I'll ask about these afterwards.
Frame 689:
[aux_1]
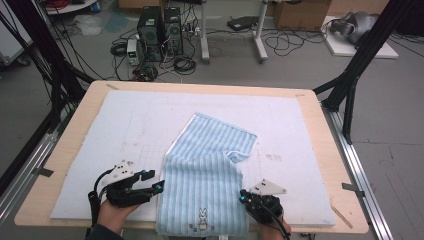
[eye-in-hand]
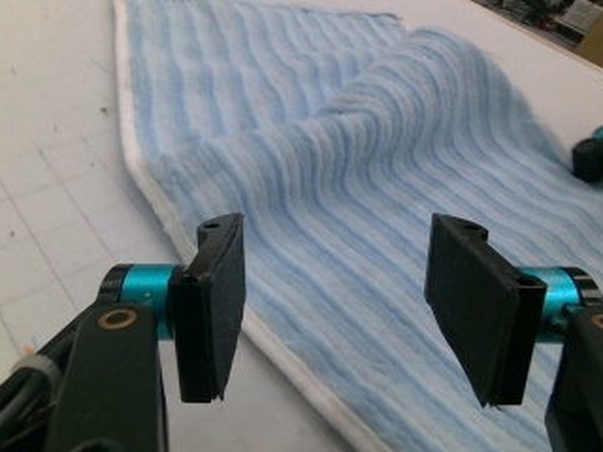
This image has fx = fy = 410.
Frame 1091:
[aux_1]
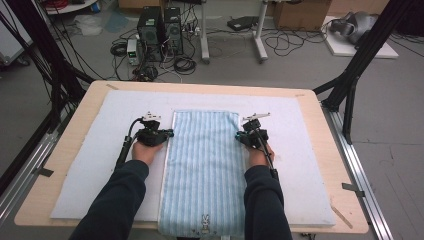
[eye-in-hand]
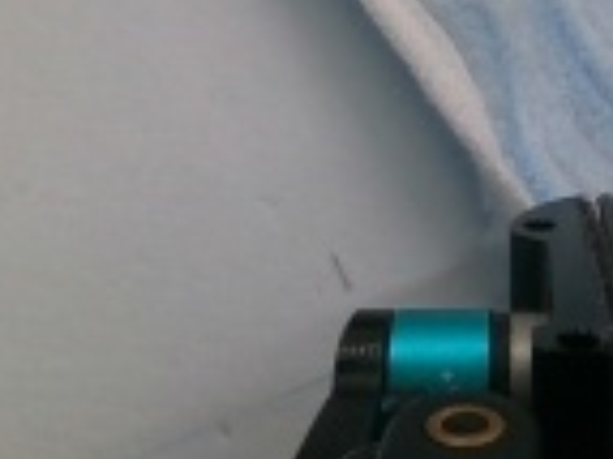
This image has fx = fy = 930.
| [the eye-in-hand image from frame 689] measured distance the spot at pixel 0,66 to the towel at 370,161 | 20.9 cm |
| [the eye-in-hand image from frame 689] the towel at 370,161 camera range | 22.5 cm |
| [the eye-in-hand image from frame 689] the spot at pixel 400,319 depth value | 16.8 cm |
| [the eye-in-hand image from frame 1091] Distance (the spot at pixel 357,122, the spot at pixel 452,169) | 2.0 cm |
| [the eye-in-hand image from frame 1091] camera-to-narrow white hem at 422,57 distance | 12.7 cm |
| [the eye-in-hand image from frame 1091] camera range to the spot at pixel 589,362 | 7.4 cm |
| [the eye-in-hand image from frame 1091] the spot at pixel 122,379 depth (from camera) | 11.3 cm |
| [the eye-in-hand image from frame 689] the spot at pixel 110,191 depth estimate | 17.8 cm |
